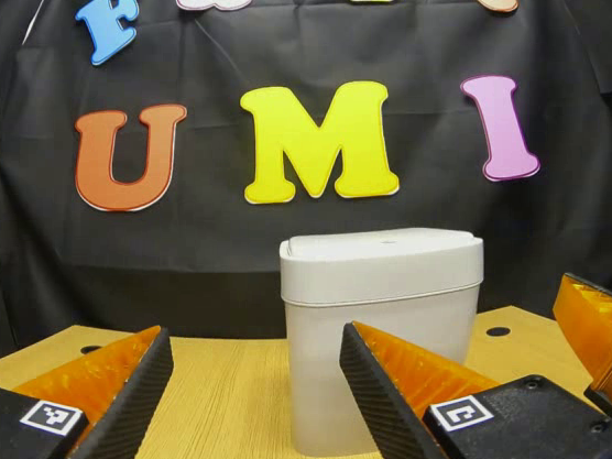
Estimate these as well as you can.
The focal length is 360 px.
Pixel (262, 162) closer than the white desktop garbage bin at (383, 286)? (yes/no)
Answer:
No.
